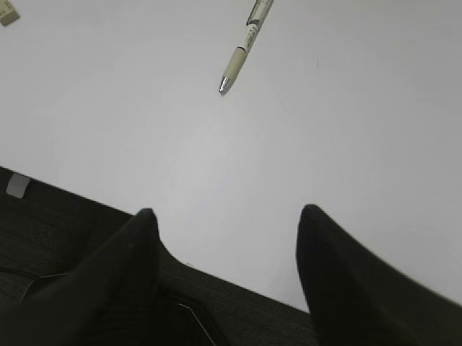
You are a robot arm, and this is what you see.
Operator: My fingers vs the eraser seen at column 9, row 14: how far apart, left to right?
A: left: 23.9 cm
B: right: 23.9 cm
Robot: A
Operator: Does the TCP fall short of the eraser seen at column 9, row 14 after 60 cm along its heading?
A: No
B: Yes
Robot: A
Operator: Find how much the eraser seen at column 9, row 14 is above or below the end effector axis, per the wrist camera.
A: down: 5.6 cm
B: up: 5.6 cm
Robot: B
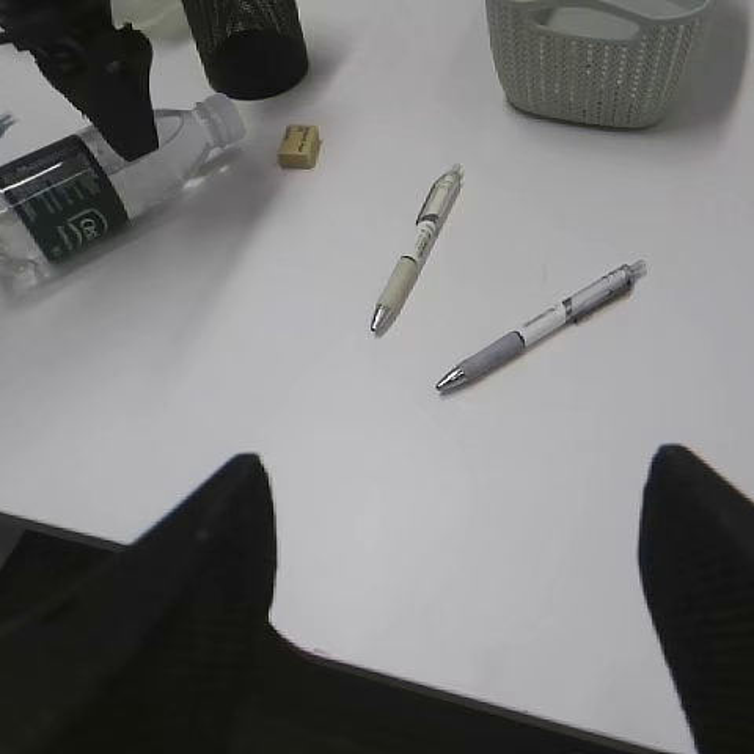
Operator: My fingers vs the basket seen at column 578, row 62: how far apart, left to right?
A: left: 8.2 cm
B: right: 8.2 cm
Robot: B
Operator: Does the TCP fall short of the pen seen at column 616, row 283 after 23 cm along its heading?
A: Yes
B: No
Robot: A
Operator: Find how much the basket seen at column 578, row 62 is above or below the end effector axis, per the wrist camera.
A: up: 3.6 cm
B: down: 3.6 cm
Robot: A
